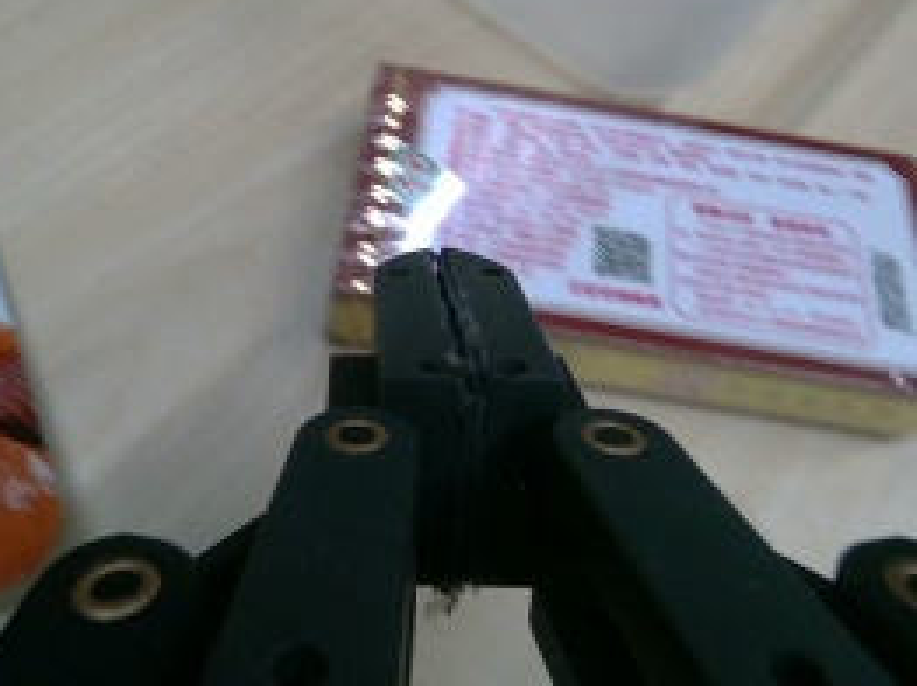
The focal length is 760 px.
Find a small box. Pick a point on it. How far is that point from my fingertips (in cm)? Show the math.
Where the fingertips would meet: pixel (439, 309), depth: about 11.2 cm
Small box: pixel (719, 250), depth: about 14.8 cm
Forward = object depth - fingertip depth = 14.8 - 11.2 = 3.6 cm
Right of the fingertips: about 5.8 cm
Down from the fingertips: about -0.9 cm
Distance = sqrt(forward^2 + right^2 + down^2) = sqrt(3.6^2 + 5.8^2 + (-0.9)^2) = 6.9 cm
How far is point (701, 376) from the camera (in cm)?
14.4
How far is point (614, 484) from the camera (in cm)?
6.4
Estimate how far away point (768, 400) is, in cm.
14.9
